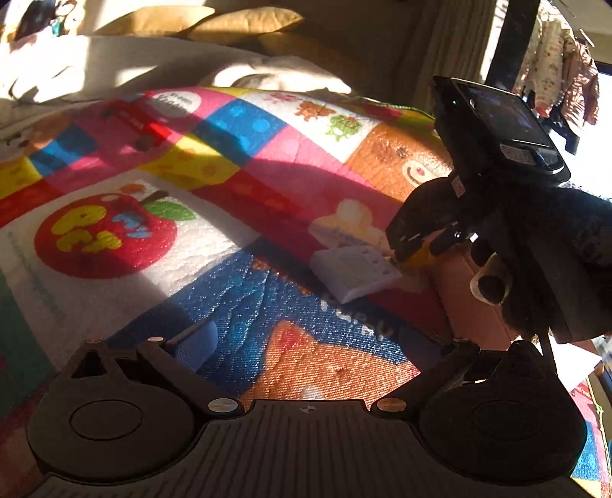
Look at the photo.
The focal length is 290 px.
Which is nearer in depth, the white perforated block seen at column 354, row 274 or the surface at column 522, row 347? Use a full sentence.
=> Weighing the white perforated block seen at column 354, row 274 against the surface at column 522, row 347 for camera distance, the nearer is the surface at column 522, row 347.
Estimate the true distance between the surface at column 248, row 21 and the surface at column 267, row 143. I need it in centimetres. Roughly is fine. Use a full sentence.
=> The vector from the surface at column 248, row 21 to the surface at column 267, row 143 has a length of 79 centimeters.
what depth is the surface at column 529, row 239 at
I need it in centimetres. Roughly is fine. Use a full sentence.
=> Along the camera's viewing axis, the surface at column 529, row 239 is 12 centimeters out.
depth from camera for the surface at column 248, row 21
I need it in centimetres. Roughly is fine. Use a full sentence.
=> The surface at column 248, row 21 sits 75 centimeters from the camera.
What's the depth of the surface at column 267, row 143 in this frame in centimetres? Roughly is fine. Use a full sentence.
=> The surface at column 267, row 143 lies at roughly 36 centimeters from the camera.
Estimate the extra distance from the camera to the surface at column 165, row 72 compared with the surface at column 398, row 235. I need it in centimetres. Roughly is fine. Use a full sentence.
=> The additional distance from the camera to the surface at column 165, row 72, beyond the surface at column 398, row 235, is 56 centimeters.
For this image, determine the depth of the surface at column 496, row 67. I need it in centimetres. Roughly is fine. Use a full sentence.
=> The camera is separated from the surface at column 496, row 67 by 75 centimeters.
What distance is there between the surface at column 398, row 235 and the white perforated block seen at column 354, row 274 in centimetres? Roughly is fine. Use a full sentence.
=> Taking depth into account, the surface at column 398, row 235 and the white perforated block seen at column 354, row 274 are 5 centimeters apart.
